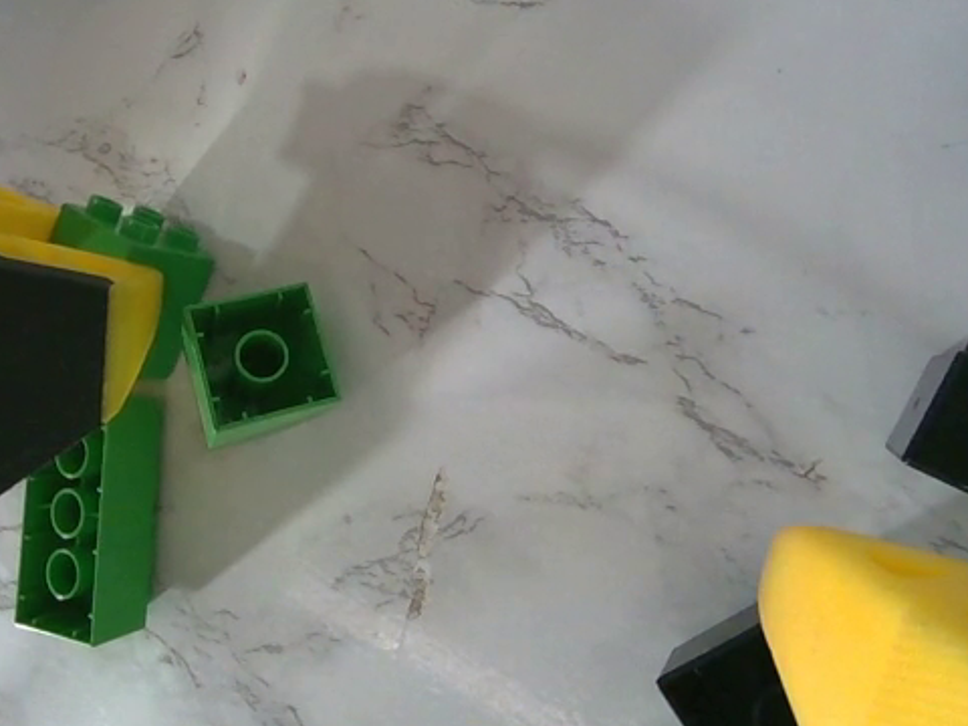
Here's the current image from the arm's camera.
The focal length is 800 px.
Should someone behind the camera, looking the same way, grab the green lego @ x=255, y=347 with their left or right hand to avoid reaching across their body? left
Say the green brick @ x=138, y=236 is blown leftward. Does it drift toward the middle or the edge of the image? the edge
